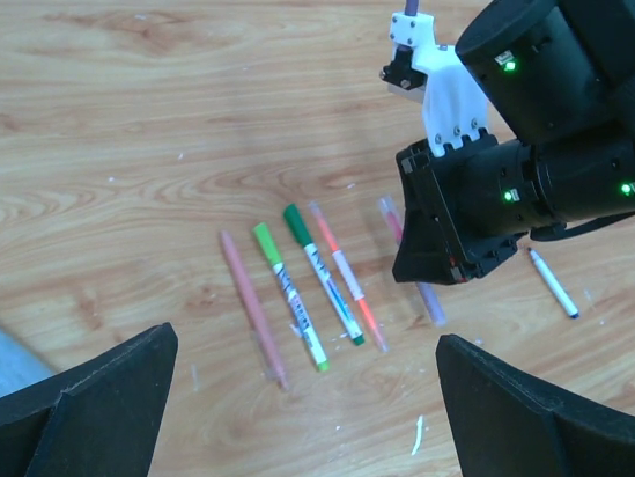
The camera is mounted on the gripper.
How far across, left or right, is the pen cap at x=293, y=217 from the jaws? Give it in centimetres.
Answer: 1.7 centimetres to the left
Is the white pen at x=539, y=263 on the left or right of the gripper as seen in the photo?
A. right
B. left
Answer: A. right
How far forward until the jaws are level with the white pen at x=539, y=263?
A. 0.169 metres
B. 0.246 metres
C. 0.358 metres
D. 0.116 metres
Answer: B. 0.246 metres
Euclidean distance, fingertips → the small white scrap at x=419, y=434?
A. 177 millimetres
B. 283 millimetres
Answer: B. 283 millimetres
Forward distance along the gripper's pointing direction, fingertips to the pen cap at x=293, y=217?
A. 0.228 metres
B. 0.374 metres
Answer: A. 0.228 metres
